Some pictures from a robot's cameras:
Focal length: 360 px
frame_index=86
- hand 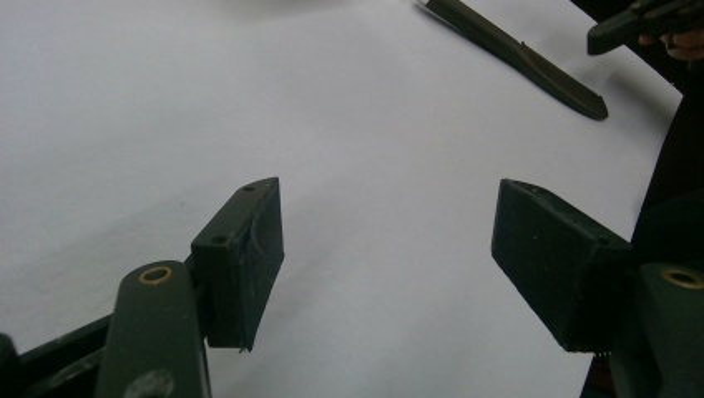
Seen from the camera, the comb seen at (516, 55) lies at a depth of 32.1cm.
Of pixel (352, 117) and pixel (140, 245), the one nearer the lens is pixel (140, 245).
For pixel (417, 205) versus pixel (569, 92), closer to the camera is pixel (417, 205).
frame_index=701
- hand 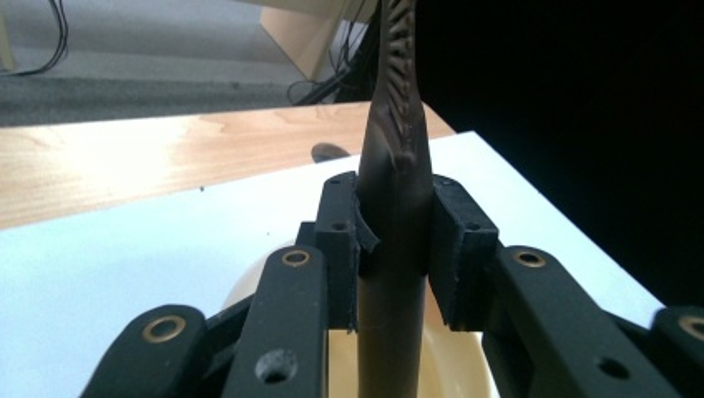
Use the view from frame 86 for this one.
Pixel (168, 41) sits 19.1cm from the camera.
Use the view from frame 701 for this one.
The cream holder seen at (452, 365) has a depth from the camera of 23.5cm.
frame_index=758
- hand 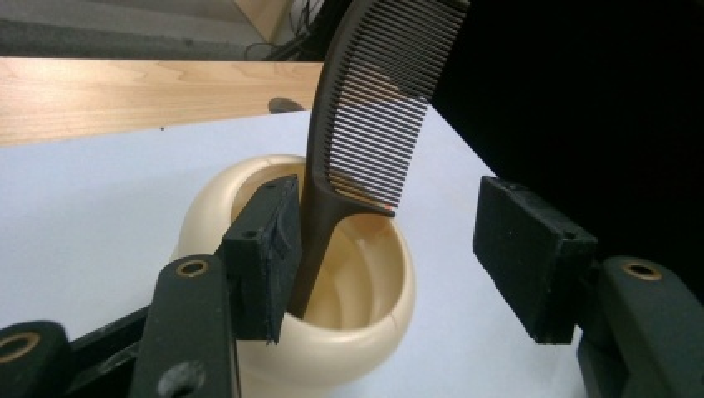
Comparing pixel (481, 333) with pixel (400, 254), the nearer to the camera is pixel (400, 254).
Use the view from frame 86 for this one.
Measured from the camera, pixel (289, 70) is 21.6cm away.
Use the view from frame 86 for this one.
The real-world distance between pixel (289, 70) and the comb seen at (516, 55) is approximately 21.9cm.
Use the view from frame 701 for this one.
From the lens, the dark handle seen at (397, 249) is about 9.3cm away.
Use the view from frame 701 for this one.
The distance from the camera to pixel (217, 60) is 169.1cm.
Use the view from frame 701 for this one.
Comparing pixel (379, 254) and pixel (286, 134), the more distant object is pixel (286, 134).
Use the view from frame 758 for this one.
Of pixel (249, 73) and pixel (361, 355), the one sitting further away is pixel (249, 73).
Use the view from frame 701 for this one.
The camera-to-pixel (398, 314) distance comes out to 9.9cm.
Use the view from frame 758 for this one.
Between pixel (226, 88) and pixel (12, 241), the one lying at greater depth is pixel (226, 88).
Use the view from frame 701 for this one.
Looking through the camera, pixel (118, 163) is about 26.6cm away.
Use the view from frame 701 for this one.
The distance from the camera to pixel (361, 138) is 41.8cm.
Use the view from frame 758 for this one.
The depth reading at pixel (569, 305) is 7.5cm.
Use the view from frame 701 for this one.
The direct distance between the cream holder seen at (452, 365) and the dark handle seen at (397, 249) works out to 17.9cm.
